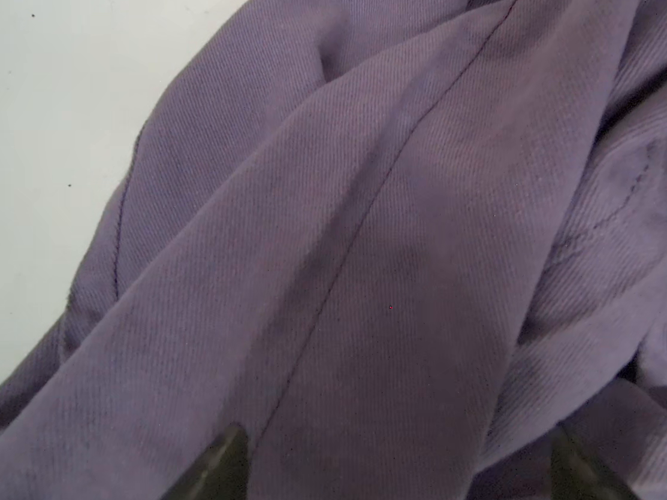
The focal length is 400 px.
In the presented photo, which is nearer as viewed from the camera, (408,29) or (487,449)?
(487,449)

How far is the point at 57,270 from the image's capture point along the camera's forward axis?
0.189 m

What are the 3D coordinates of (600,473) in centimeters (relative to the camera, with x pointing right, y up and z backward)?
(5.1, -4.0, -7.3)

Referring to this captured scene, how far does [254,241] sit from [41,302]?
112 millimetres

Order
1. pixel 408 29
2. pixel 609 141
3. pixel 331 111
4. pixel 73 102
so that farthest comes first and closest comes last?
pixel 73 102
pixel 408 29
pixel 331 111
pixel 609 141

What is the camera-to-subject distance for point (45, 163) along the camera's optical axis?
19.6cm

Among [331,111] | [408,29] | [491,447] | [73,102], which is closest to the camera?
[491,447]

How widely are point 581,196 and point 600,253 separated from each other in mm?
16

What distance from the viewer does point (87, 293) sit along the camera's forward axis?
179mm

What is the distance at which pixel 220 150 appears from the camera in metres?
0.170

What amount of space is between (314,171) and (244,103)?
53mm

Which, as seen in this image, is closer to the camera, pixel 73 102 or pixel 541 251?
pixel 541 251

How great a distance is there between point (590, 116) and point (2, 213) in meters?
0.228

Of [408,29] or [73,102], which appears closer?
[408,29]

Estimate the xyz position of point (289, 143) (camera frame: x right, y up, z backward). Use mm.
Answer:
(-14, 33, -134)

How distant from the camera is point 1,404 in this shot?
177mm

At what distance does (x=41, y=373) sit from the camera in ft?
0.580

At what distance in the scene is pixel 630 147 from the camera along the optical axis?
0.091m

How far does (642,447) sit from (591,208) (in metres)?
0.062

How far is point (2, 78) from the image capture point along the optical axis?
0.666 feet

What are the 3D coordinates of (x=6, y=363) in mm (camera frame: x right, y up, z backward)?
(-127, -41, -186)

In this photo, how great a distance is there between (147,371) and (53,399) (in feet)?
0.082

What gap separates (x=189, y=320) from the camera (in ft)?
0.423
